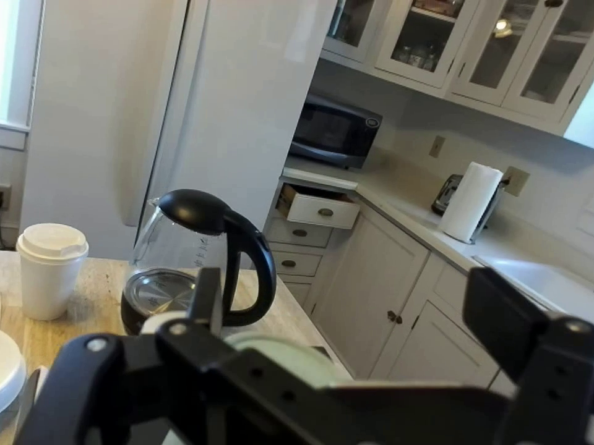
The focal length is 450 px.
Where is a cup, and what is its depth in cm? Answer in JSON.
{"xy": [51, 243], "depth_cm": 61.0}
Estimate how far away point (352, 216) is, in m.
2.187
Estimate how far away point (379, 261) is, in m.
2.023
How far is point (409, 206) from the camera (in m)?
2.117
